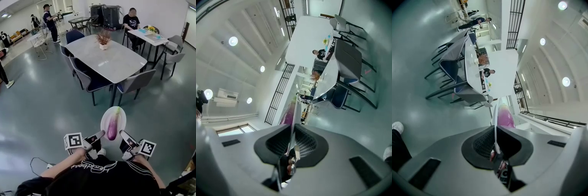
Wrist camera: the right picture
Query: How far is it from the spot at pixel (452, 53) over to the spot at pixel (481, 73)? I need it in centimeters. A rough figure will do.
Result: 210
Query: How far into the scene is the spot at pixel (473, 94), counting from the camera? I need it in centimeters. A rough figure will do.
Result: 76
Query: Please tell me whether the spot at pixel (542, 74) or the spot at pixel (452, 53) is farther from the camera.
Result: spot at pixel (542, 74)
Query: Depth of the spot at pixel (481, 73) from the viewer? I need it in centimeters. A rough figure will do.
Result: 247
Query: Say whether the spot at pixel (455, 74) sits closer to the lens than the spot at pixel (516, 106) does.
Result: yep
